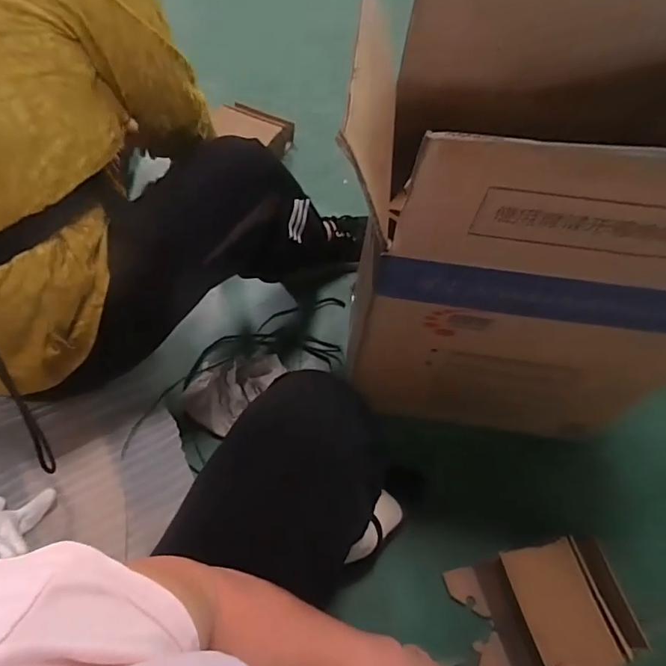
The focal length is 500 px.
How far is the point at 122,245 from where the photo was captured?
2.275 ft

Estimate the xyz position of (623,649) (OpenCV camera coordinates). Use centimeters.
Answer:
(37.3, 40.9, 65.1)

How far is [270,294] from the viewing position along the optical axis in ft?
3.176

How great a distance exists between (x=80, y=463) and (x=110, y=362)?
0.151 meters

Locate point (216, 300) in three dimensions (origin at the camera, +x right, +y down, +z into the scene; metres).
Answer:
(-0.240, -0.063, 1.017)

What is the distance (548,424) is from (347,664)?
23.28 inches

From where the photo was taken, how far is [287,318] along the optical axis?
93.5cm

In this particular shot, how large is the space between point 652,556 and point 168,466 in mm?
765

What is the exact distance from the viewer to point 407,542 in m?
0.723

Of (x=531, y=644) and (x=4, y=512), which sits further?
(x=531, y=644)

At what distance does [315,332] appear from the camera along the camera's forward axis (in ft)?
3.242

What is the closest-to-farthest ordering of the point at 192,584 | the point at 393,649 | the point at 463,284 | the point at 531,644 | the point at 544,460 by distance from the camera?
the point at 192,584, the point at 393,649, the point at 463,284, the point at 531,644, the point at 544,460

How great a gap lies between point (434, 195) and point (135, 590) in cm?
39.5

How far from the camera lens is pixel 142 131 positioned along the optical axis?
65.2cm

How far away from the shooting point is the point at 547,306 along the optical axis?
2.005ft

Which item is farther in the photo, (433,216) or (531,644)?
(531,644)

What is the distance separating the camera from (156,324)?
717 millimetres

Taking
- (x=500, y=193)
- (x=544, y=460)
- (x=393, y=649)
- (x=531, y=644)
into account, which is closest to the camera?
(x=393, y=649)

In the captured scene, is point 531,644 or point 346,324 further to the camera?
point 346,324

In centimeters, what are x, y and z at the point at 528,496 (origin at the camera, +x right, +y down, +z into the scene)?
(30.7, 26.2, 80.7)

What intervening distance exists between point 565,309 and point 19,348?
63.3 cm

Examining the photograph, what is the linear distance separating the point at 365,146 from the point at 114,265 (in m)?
0.403

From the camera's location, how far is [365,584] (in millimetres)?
696
